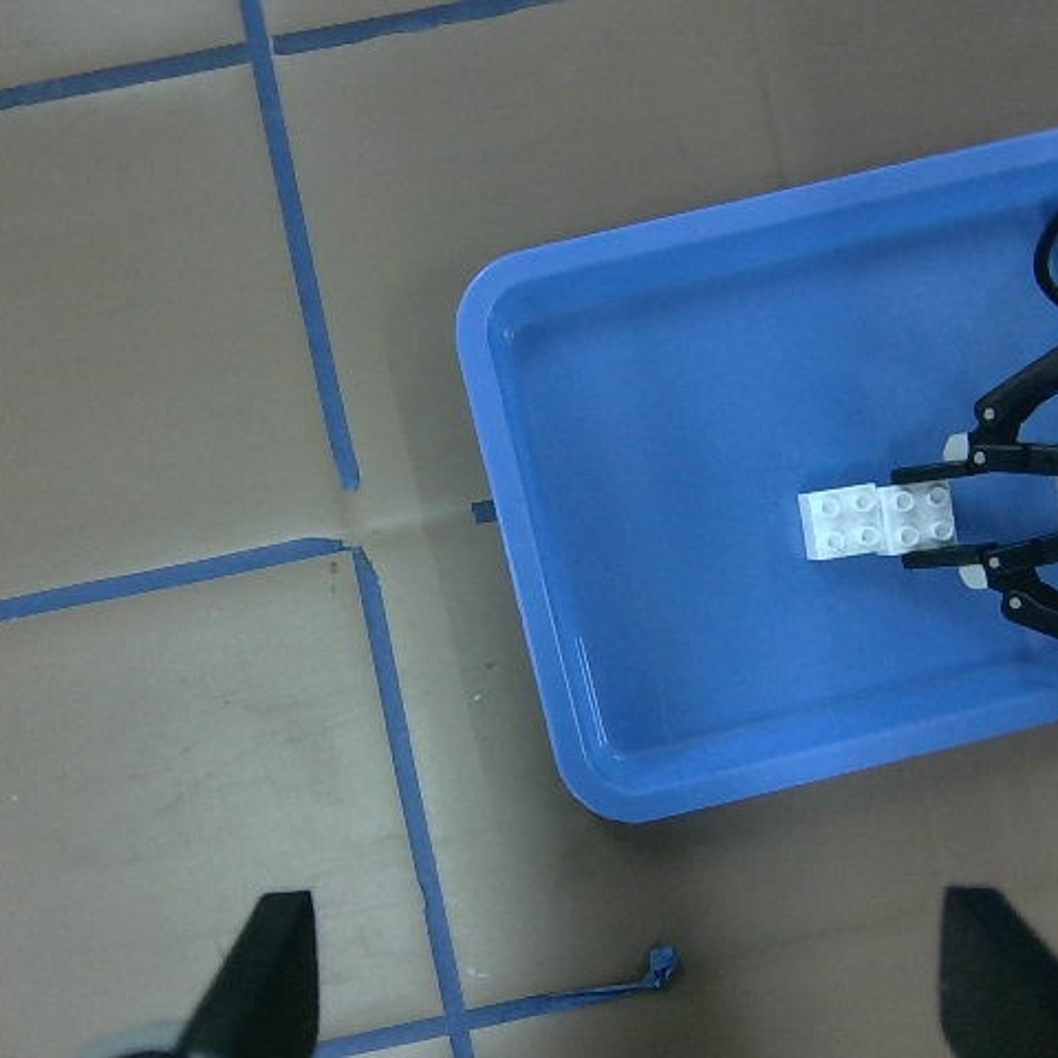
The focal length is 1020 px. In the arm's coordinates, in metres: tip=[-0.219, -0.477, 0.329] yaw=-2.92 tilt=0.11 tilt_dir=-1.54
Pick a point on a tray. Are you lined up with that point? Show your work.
Tray: at (684, 373)
Spot straight below the gripper: (569, 658)
Gap right in the picture: about 0.059 m
Gap up in the picture: about 0.135 m
Picture right, in the arm's axes = (cos(yaw), sin(yaw)) = (cos(-2.92), sin(-2.92)) = (-0.976, -0.220)
Picture up, in the arm's axes = (-sin(yaw), cos(yaw)) = (0.220, -0.976)
Move = gap right * picture right + gap up * picture up = 0.059 * (-0.976, -0.220) + 0.135 * (0.220, -0.976) = (-0.028, -0.145) m
Goal = tip + move = (-0.219, -0.477) + (-0.028, -0.145) = (-0.247, -0.622) m
Distance to move = sqrt((-0.028)^2 + (-0.145)^2) = 0.148 m
Lined up (within 0.02 m)? 0.148 >= 0.02, so no
